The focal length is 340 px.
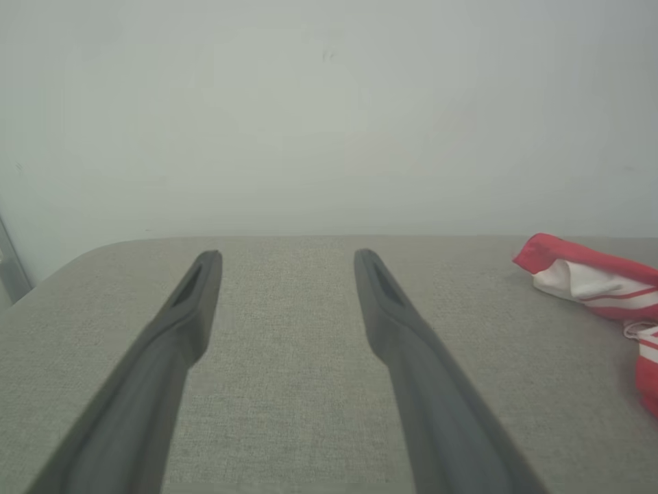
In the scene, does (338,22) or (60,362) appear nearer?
(60,362)

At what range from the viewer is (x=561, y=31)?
1.700ft

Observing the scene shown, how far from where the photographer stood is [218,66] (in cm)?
52.8

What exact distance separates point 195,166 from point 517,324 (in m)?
0.56

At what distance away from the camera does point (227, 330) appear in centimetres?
30.7

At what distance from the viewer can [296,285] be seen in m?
0.37

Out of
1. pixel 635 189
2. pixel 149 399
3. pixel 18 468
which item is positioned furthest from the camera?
pixel 635 189

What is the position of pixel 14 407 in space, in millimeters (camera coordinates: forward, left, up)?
(236, 247, -127)

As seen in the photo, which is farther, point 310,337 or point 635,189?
point 635,189

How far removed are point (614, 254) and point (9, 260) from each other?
1109 millimetres

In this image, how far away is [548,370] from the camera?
0.906 feet

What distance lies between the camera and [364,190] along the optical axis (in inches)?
25.01

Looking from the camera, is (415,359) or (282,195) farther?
(282,195)

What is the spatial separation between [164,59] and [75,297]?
402 millimetres

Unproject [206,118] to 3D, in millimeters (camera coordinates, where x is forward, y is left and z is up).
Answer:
(566, 215, 226)

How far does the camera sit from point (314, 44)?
0.52 m

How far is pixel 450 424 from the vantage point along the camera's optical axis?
0.195ft

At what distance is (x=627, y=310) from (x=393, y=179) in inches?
15.61

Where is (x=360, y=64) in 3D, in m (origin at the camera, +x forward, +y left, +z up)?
(0.533, -0.049, 0.293)

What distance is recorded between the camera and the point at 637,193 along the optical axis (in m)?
0.65

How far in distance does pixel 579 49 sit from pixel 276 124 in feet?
1.62

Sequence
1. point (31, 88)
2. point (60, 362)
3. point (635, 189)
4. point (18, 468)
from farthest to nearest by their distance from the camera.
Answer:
point (635, 189), point (31, 88), point (60, 362), point (18, 468)

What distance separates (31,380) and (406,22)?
637 mm
